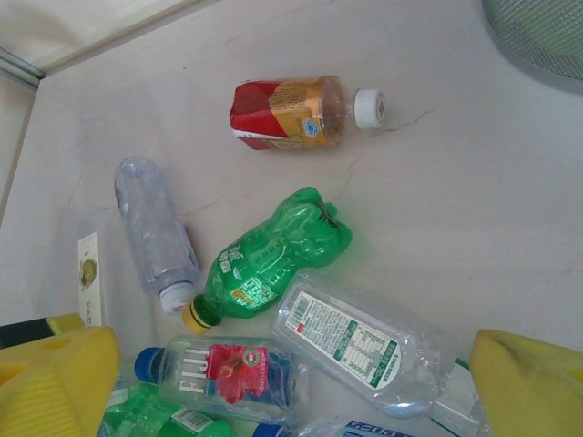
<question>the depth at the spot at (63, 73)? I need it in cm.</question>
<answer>approximately 63.2 centimeters</answer>
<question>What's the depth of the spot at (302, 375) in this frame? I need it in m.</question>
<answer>approximately 0.271 meters</answer>
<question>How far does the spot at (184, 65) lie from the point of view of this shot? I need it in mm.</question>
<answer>approximately 468 millimeters</answer>
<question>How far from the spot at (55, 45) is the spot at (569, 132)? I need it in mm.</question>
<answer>approximately 762 millimeters</answer>
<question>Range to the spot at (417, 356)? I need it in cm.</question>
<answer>approximately 20.4 centimeters</answer>
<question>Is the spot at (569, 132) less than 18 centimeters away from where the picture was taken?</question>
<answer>no</answer>
